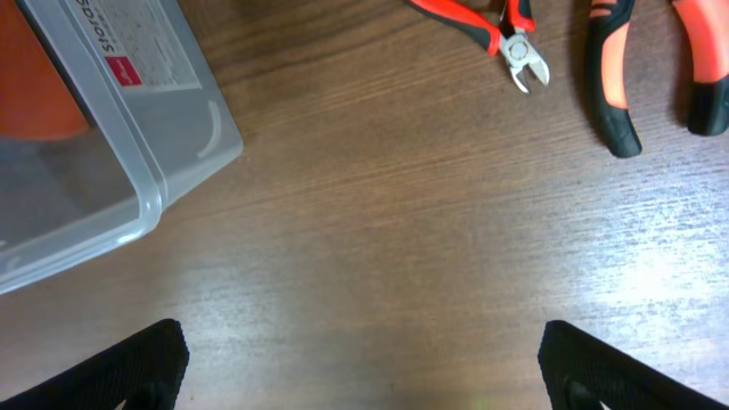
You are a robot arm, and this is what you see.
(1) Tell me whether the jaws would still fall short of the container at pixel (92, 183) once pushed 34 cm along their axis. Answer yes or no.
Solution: No.
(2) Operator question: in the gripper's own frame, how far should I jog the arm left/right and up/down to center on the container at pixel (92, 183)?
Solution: Left 20 cm, then down 3 cm.
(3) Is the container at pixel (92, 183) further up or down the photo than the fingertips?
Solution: Up.
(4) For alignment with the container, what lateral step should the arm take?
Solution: Left 20 cm.
